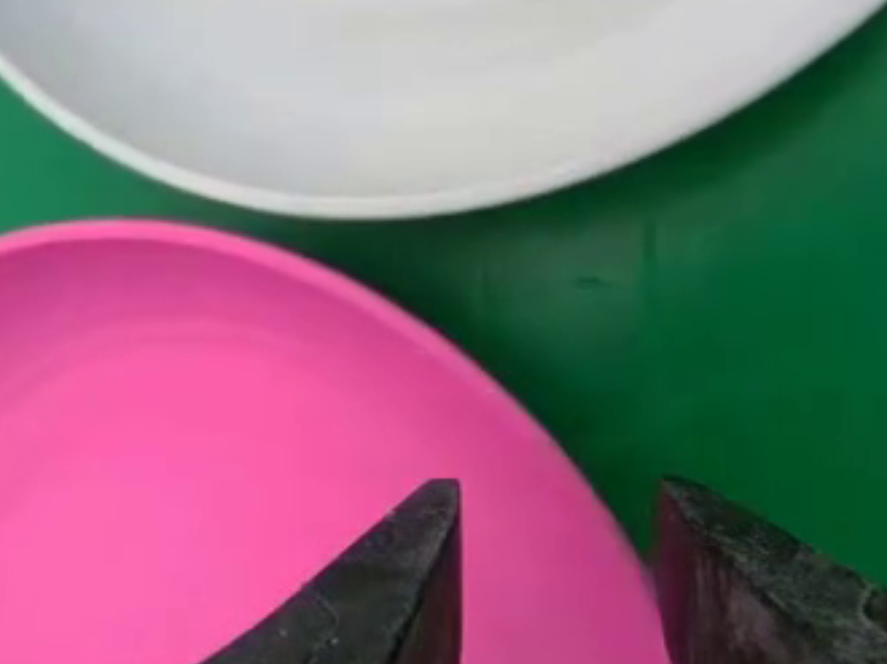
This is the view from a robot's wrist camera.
Which image direction, right or left, takes a centred tool toward the pink plate @ (x=124, y=412)?
A. left
B. right
A. left
Ignoring the half of the frame that the part of the pink plate @ (x=124, y=412) is in, which half remains to look at, left or right?
A. right
B. left
A. right
